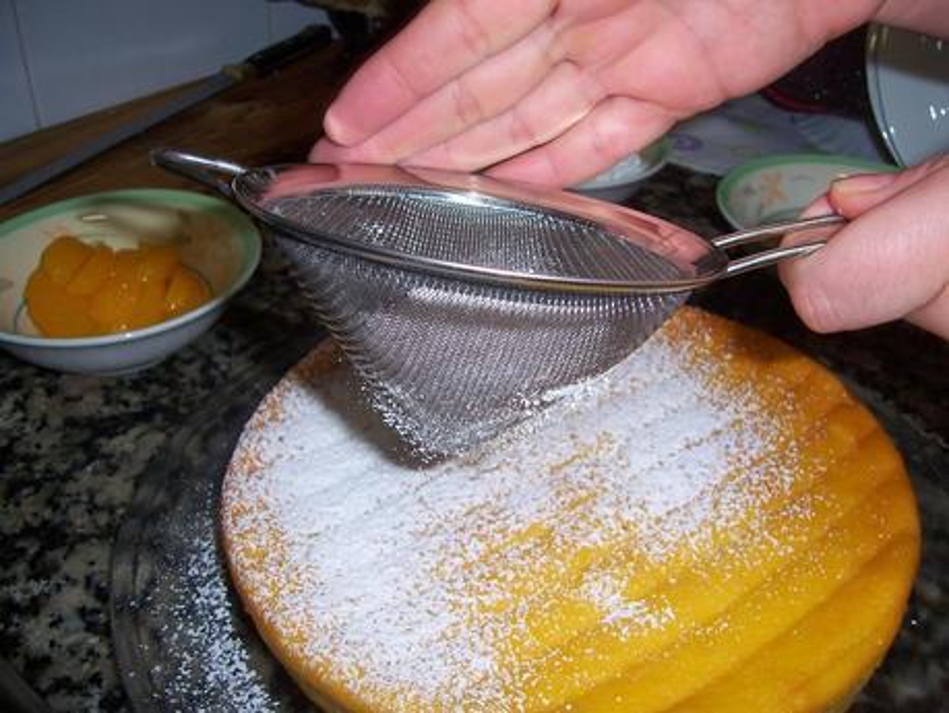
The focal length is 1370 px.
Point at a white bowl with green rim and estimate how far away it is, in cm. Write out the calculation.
Location: (784, 184)
Edge pixels: (718, 205), (894, 166)
Span in the image = sqrt((894 - 718)**2 + (205 - 166)**2) = 180 px
True span ~ 8.6 cm
Depth = focal length * true span / span in the image = 1370 * 8.6 / 180 = 65.5 cm
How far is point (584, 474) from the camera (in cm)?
44.3
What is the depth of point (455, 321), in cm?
41.9
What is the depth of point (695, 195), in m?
0.685
